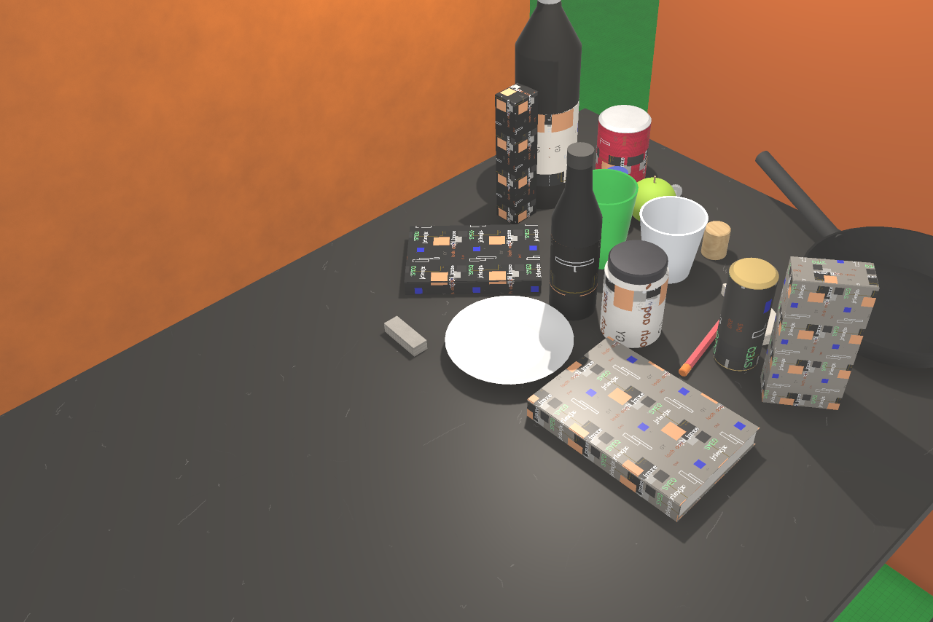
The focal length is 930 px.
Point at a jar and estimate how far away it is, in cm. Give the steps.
Pixel: (634, 293)
Edges: (630, 347), (639, 240)
Span in pixels = √((639 − 630)² + (347 − 240)²) = 107 px
True span ≈ 12.9 cm
Depth = focal length × true span ÷ span in pixels = 930 × 12.9 ÷ 107 = 112.1 cm
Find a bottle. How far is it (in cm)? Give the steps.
Pixel: (576, 239)
Edges: (551, 229), (600, 233)
Span in pixels = √((600 − 551)² + (233 − 229)²) = 49 px
True span ≈ 5.8 cm
Depth = focal length × true span ÷ span in pixels = 930 × 5.8 ÷ 49 = 110.1 cm
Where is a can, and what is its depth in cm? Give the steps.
Pixel: (624, 140)
Edges: (597, 139), (648, 145)
Span in pixels = √((648 − 597)² + (145 − 139)²) = 51 px
True span ≈ 7.3 cm
Depth = focal length × true span ÷ span in pixels = 930 × 7.3 ÷ 51 = 133.1 cm
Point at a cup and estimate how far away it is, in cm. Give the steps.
Pixel: (674, 222)
Edges: (640, 227), (697, 248)
Span in pixels = √((697 − 640)² + (248 − 227)²) = 61 px
True span ≈ 7.6 cm
Depth = focal length × true span ÷ span in pixels = 930 × 7.6 ÷ 61 = 115.9 cm
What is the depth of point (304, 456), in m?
1.02
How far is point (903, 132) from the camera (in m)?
1.35
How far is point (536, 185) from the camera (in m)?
1.32
